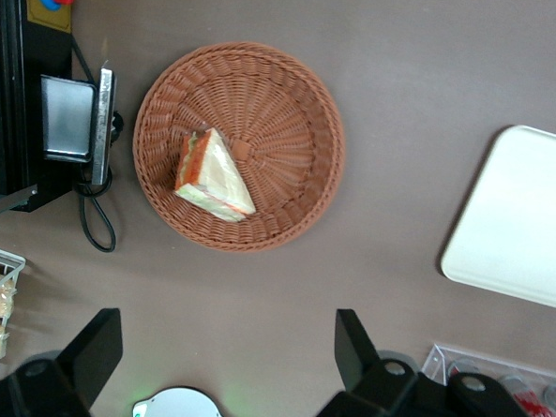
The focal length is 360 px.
In gripper-forward terms, how far away is the basket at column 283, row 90 from the tips? Give it in inches. Answer in a sentence.
Looking down the gripper's axis, the fingertips are behind the basket by 15.0 inches.
distance left right from fingers to the basket? Give it in inches. Answer in a sentence.
The arm's lateral step to align the jaws with the basket is 2.0 inches right.
Along the viewing direction, how far away is the sandwich? Give it in inches. Answer in a sentence.
The distance from the camera to the sandwich is 18.2 inches.
